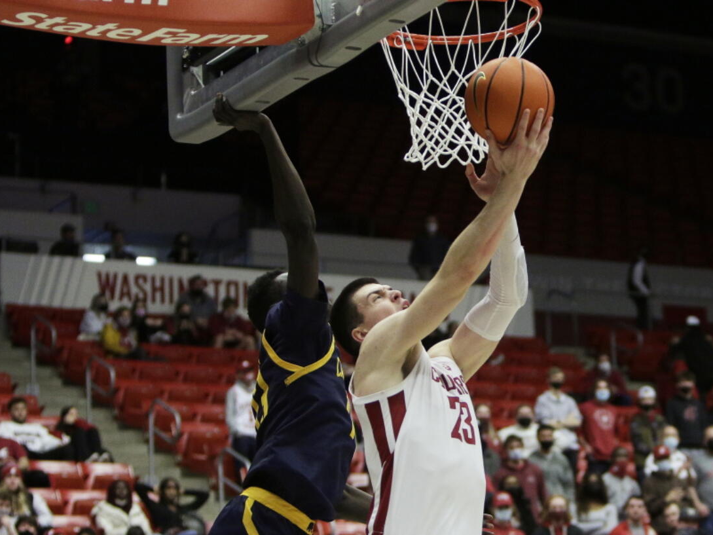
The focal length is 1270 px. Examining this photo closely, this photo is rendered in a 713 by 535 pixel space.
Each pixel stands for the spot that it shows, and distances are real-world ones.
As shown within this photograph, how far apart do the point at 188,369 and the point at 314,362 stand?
9807 mm

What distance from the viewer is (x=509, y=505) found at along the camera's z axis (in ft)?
32.8

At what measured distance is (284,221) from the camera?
3594mm

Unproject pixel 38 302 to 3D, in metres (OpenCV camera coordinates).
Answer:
(-3.79, 0.42, 15.13)

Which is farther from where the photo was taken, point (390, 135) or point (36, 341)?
point (390, 135)

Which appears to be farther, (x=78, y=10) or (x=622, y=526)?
(x=622, y=526)

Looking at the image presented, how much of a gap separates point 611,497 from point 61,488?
473cm

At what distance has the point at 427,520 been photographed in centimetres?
357

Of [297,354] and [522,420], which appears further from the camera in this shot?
[522,420]

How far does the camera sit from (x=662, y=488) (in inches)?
426

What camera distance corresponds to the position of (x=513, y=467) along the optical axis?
1097cm

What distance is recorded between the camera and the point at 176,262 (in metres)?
16.4

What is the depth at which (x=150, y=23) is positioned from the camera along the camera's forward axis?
3.85 meters

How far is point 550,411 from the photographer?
40.6ft

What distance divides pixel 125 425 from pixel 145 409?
470 millimetres

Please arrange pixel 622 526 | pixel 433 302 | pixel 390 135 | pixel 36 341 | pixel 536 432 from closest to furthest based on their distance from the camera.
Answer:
pixel 433 302 → pixel 622 526 → pixel 536 432 → pixel 36 341 → pixel 390 135

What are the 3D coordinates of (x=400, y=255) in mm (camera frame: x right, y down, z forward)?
(663, -188, 19136)

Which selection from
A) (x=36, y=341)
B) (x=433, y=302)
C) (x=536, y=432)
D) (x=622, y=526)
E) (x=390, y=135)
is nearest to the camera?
(x=433, y=302)

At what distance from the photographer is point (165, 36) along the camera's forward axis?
4.00m

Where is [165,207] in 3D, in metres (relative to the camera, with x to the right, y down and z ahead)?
(-2.96, -0.93, 19.73)

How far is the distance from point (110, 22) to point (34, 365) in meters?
9.84

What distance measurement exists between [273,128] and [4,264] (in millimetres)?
12037

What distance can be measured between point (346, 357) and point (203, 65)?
33.4 feet
